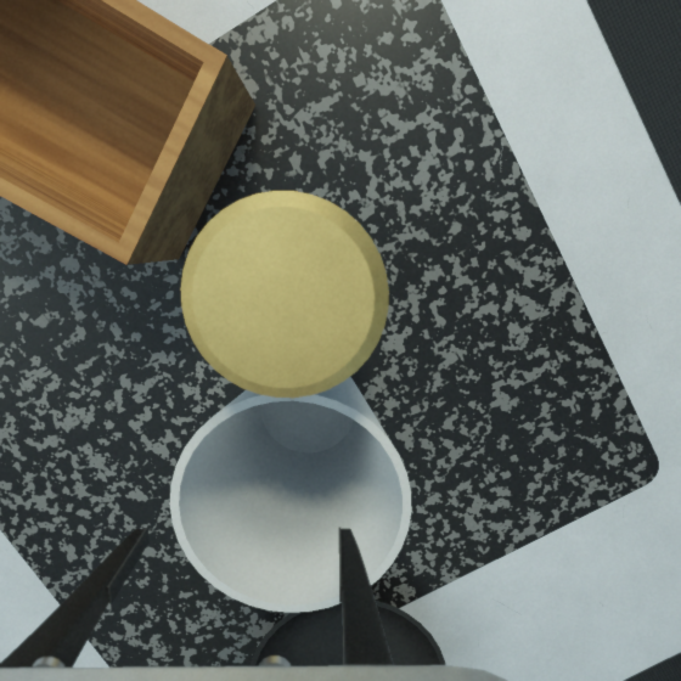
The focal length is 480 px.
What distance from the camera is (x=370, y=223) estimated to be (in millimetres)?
246

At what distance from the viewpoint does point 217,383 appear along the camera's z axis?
26.2cm

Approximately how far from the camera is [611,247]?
0.820 ft

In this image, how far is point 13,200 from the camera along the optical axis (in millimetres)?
182

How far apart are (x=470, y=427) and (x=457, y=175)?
0.134 meters

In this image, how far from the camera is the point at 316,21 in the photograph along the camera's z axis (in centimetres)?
22.8

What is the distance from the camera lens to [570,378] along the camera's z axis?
26.3 centimetres

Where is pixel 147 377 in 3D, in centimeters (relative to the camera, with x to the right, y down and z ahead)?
(-10.4, 2.0, 26.1)

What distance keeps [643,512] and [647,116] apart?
42.25 inches

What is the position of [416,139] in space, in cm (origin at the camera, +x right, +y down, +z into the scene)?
(3.8, -9.9, 23.8)

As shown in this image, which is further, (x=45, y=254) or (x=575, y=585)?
(x=575, y=585)

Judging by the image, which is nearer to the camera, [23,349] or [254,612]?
[23,349]

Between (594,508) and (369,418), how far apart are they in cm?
19.5

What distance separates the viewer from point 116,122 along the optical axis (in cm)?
23.3

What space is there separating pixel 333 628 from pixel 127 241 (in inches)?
9.71

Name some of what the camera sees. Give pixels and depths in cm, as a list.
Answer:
- can (285, 294): 11.9 cm
- bin (113, 122): 23.3 cm
- bowl (325, 639): 29.0 cm
- cup (290, 496): 22.8 cm

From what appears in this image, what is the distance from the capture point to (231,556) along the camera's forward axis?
18.1 centimetres

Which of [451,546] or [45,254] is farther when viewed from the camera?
[451,546]
